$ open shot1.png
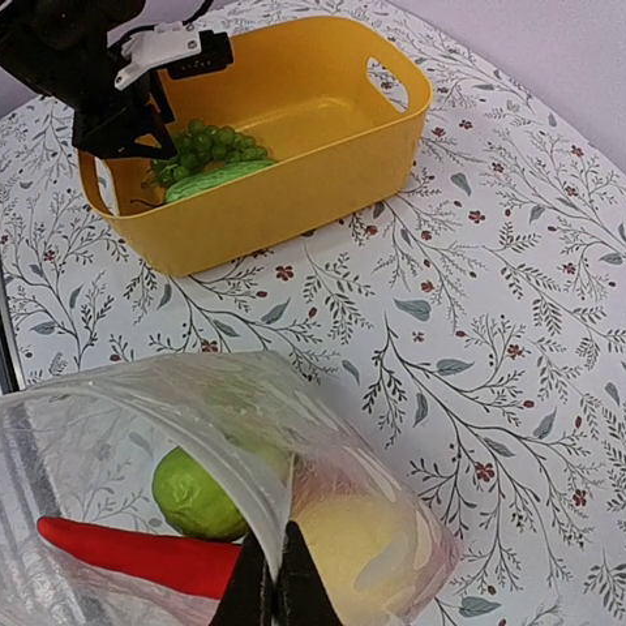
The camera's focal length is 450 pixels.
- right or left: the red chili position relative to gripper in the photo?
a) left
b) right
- a) left
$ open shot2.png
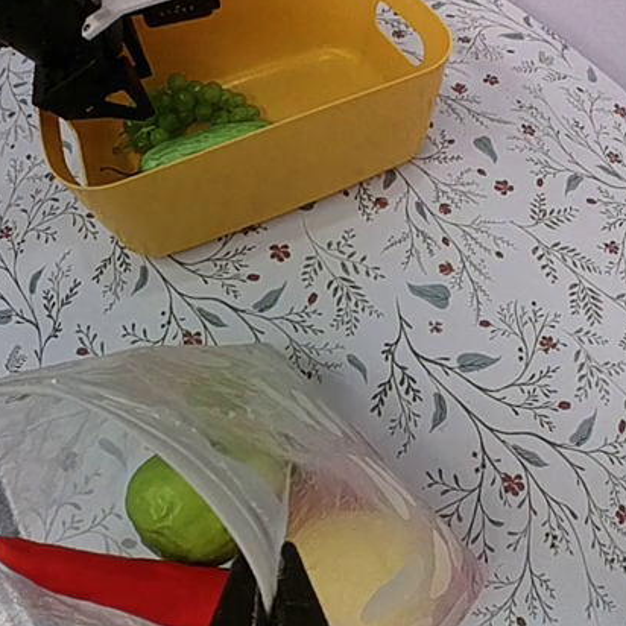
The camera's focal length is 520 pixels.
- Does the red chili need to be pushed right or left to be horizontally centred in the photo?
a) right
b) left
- a) right
